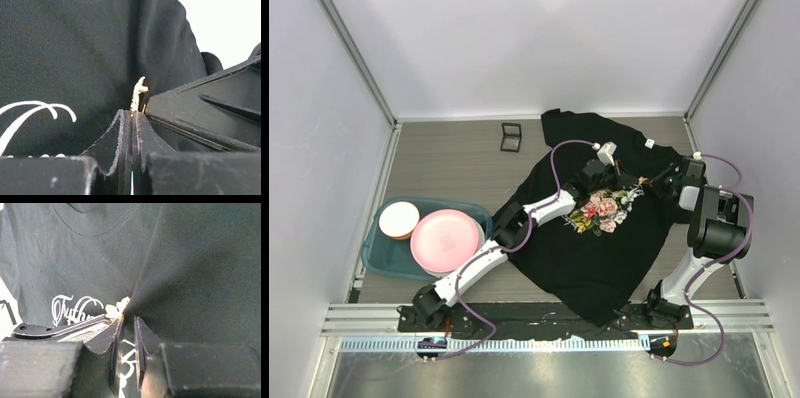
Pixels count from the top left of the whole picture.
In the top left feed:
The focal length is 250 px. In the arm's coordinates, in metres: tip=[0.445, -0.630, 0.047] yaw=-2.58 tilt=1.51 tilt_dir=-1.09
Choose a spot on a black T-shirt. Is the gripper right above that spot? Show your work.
Black T-shirt: at (28, 28)
Spot straight below the gripper: (115, 122)
Offset right in the picture ≈ -0.069 m
Offset up in the picture ≈ 0.025 m
Picture right, in the arm's axes = (cos(yaw), sin(yaw)) = (cos(-2.58), sin(-2.58)) = (-0.846, -0.533)
Picture up, in the arm's axes = (-sin(yaw), cos(yaw)) = (0.533, -0.846)
Move = offset right × picture right + offset up × picture up = -0.069 × (-0.846, -0.533) + 0.025 × (0.533, -0.846) = (0.072, 0.016) m
New position = tip + move = (0.445, -0.630) + (0.072, 0.016) = (0.517, -0.614) m
Distance to move = √(0.072² + 0.016²) = 0.074 m
Lined up (within 0.02 m)? 0.074 ≥ 0.02, so no
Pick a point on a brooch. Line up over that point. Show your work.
Brooch: at (137, 92)
Spot straight below the gripper: (115, 122)
Offset right in the picture ≈ 0.014 m
Offset up in the picture ≈ 0.026 m
Picture right, in the arm's axes = (cos(yaw), sin(yaw)) = (cos(-2.58), sin(-2.58)) = (-0.846, -0.533)
Picture up, in the arm's axes = (-sin(yaw), cos(yaw)) = (0.533, -0.846)
Move = offset right × picture right + offset up × picture up = 0.014 × (-0.846, -0.533) + 0.026 × (0.533, -0.846) = (0.002, -0.029) m
New position = tip + move = (0.445, -0.630) + (0.002, -0.029) = (0.447, -0.659) m
Distance to move = √(0.002² + (-0.029)²) = 0.029 m
Already lined up (within 0.02 m)? 0.029 ≥ 0.02, so no
